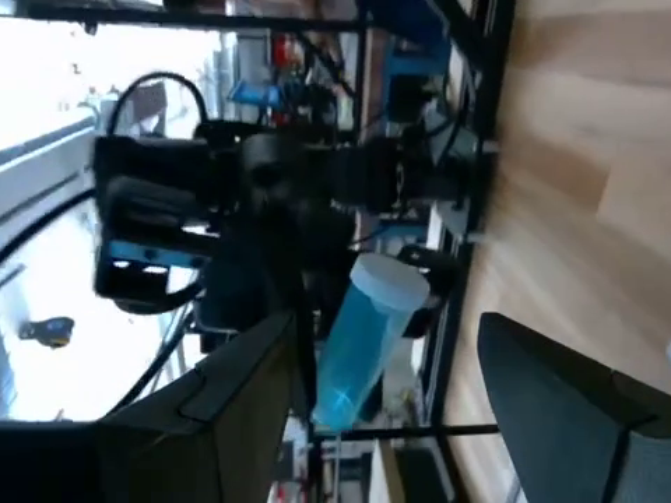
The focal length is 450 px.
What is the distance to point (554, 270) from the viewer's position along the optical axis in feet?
1.221

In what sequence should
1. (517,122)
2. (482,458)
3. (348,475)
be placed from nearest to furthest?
1. (517,122)
2. (482,458)
3. (348,475)

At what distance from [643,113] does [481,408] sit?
0.372 m

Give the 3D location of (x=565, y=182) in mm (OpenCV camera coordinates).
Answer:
(184, -55, 353)

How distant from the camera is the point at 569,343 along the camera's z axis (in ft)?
1.144

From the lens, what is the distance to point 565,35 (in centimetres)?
35.3

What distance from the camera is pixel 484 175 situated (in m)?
0.498

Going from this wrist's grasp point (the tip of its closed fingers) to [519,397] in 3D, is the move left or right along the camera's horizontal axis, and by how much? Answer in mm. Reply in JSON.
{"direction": "right", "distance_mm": 21}

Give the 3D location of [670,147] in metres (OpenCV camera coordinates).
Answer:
(0.192, -0.060, 0.250)

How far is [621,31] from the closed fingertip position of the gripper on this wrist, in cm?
30.0

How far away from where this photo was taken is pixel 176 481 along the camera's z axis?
4.6 cm

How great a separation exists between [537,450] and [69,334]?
13.920ft

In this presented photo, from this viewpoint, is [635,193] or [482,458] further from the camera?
[482,458]

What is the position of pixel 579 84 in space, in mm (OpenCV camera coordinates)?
(185, -127, 334)

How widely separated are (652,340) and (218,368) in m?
0.284

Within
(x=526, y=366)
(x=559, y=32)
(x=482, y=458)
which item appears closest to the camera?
(x=526, y=366)

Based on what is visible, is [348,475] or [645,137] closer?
[645,137]

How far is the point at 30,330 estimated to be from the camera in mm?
3475

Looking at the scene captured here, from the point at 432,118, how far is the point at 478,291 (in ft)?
0.736

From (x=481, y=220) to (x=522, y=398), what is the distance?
46.5 centimetres

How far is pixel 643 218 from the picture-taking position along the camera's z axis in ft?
0.883

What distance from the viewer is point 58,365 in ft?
12.045

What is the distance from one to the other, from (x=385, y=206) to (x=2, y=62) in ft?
13.219

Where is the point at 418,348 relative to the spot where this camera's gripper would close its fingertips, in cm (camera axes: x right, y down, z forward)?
(12.7, 14.6, 65.7)

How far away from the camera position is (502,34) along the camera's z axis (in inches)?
17.65

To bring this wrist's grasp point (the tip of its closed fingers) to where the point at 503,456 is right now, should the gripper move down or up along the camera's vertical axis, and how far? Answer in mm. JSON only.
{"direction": "down", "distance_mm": 195}

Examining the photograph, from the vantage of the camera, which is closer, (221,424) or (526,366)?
(221,424)
